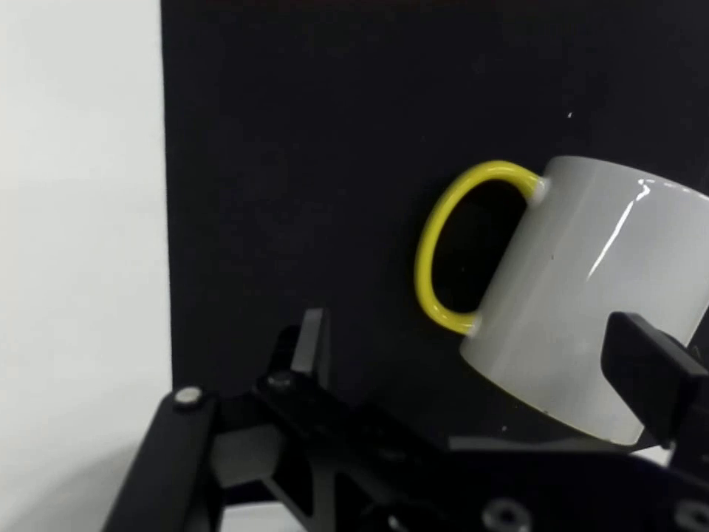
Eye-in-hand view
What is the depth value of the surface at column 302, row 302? approx. 21.7 cm
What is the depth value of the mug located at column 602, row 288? approx. 18.5 cm
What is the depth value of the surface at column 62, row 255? approx. 17.9 cm
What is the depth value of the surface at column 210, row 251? approx. 19.7 cm
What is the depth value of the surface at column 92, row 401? approx. 19.7 cm
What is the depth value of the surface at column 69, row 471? approx. 20.2 cm
